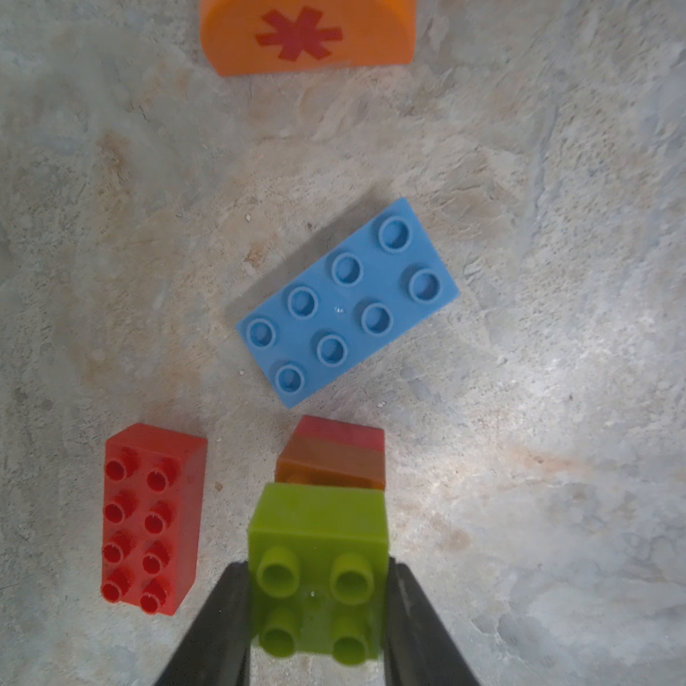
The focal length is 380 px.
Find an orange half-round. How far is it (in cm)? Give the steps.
Location: (307, 35)
Opposite edges: (201, 38), (415, 38)
Size in the image = 415 - 201 = 214 px
Actual size: about 5.8 cm
Distance from the camera = focal length * actual size / size in the image = 380 * 5.8 / 214 = 10.3 cm
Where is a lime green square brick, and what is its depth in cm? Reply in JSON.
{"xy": [318, 521], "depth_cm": 8.6}
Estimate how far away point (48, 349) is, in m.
0.15
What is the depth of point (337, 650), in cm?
8.6
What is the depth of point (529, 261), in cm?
11.9
